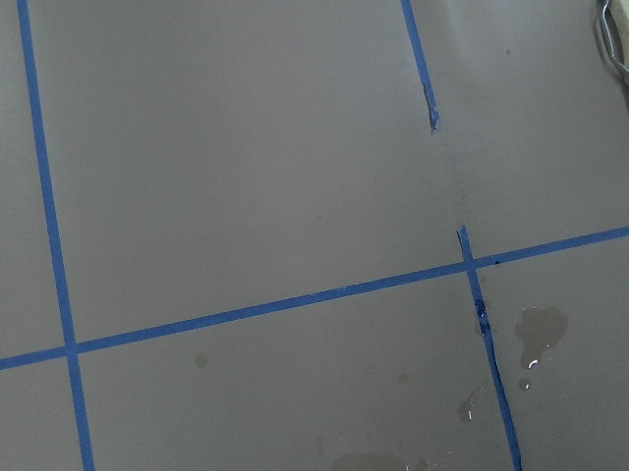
Q: what is distance of the surface at (4,127) to the camera
[mm]
A: 457mm.
Q: Length of the straight line joining the surface at (152,445) and the surface at (516,258) (mm)?
A: 409mm.
Q: How far is the surface at (516,258) from me, looking through this camera (mm)?
A: 480mm.
Q: Depth estimate for the surface at (152,445), please. [mm]
A: 433mm.
Q: What's the 3D distance the surface at (54,342) to the surface at (596,344) (mm)?
A: 545mm.
Q: What's the range from the camera to the surface at (560,319) (mm)?
A: 476mm.
